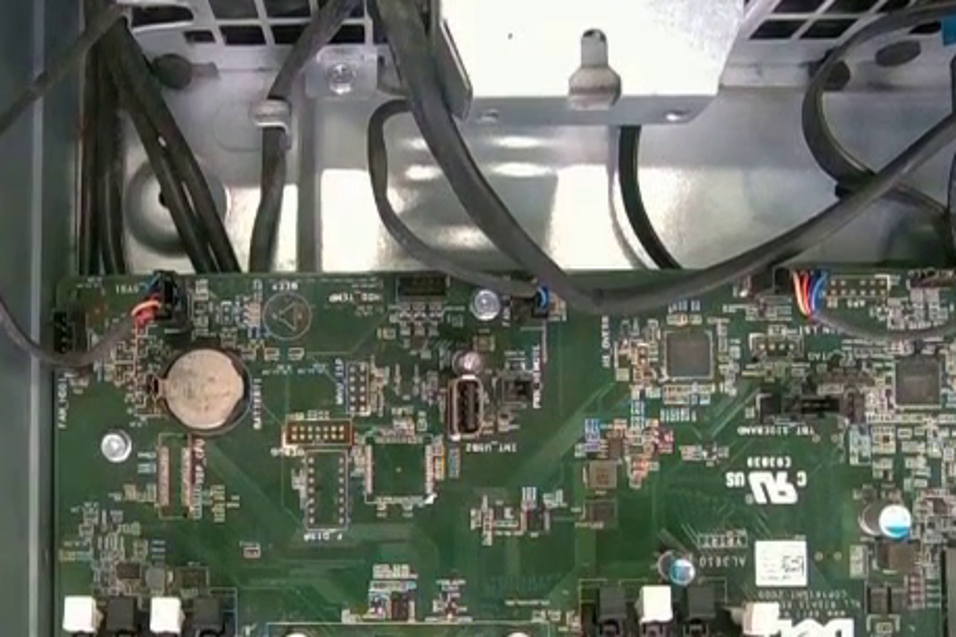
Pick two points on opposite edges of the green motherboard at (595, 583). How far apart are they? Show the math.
Actual span ~ 22.5 cm
Opposite edges: (56, 577), (945, 588)
Span in the image = sqrt((945 - 56)**2 + (588 - 577)**2) = 889 px
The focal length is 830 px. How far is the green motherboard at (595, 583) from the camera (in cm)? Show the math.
Distance from the camera = focal length * actual span / span in the image = 830 * 22.5 / 889 = 21.0 cm
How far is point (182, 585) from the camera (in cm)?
21.0
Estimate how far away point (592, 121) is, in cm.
13.9
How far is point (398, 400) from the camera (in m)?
0.211
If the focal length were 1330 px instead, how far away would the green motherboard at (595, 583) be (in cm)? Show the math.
Distance from the camera = focal length * actual span / span in the image = 1330 * 22.5 / 889 = 33.7 cm
